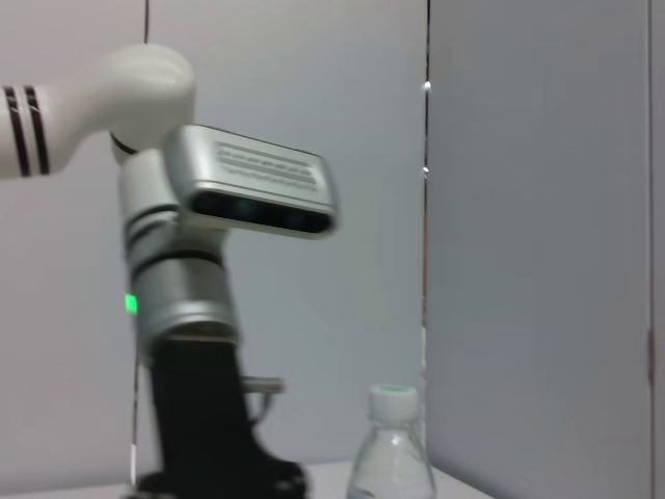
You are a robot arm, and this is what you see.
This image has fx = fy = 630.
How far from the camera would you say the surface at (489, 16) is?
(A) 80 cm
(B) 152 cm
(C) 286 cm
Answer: A
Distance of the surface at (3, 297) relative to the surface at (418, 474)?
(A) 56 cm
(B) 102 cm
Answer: A
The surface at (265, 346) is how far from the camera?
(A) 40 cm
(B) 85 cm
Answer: B
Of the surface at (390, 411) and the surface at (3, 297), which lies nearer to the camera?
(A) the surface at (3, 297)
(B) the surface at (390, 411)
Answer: B
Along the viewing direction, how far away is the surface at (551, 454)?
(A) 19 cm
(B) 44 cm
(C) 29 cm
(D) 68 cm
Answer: D
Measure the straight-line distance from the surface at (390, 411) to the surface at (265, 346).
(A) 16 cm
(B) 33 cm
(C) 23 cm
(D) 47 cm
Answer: D
